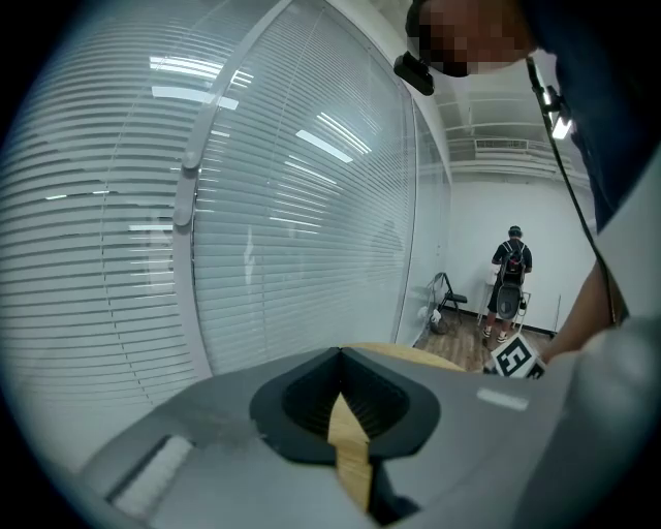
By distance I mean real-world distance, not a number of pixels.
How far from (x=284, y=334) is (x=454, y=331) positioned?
8.139ft

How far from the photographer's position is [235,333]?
328 millimetres

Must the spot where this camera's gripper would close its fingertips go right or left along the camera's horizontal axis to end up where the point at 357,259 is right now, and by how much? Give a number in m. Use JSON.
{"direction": "right", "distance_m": 0.082}

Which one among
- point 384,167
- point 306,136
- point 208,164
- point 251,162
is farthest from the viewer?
point 384,167

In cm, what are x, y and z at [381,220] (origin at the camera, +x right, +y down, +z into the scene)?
(22.4, -22.6, 72.8)

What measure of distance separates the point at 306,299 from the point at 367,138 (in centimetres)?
72.1

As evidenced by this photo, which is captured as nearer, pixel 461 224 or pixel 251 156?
pixel 251 156

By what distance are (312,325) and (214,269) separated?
34.7 centimetres

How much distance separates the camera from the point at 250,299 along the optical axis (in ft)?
1.149

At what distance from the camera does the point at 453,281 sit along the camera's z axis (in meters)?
2.498

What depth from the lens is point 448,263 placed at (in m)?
2.566

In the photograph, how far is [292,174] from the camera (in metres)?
0.380

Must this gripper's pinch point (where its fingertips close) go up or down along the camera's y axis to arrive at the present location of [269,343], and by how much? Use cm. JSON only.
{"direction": "down", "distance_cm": 16.6}

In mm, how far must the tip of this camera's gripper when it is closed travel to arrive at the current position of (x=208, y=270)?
324

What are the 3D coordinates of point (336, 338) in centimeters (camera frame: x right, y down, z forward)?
(0.1, 29.5, 60.5)

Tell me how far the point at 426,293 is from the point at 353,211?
1.483 m

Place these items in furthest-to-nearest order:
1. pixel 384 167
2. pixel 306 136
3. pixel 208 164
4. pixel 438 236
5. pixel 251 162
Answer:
pixel 438 236
pixel 384 167
pixel 306 136
pixel 251 162
pixel 208 164

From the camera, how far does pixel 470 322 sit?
2035mm

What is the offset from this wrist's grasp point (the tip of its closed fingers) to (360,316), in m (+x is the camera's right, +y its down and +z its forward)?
(0.111, 0.185, 0.604)

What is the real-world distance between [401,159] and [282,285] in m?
1.006

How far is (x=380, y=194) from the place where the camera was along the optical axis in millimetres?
693

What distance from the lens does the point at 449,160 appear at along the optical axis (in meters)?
2.249

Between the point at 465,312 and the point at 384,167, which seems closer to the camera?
the point at 384,167

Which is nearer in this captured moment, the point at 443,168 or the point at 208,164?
the point at 208,164

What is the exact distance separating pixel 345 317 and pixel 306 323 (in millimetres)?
198

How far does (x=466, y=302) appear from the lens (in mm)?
2088

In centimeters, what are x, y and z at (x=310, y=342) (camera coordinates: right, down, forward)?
(-8.9, 26.5, 50.8)
